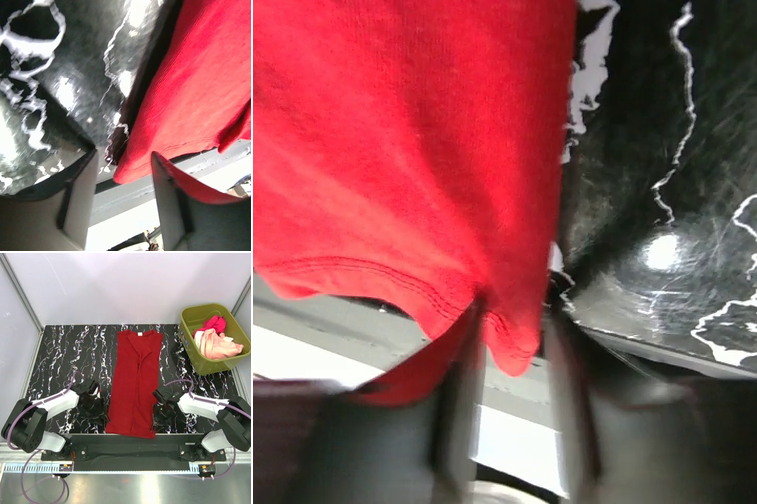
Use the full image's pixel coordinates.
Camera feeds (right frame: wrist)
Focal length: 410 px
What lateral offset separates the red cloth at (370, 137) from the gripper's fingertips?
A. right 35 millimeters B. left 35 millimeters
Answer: B.
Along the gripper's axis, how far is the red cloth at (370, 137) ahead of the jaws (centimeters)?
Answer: 0.6 centimeters.
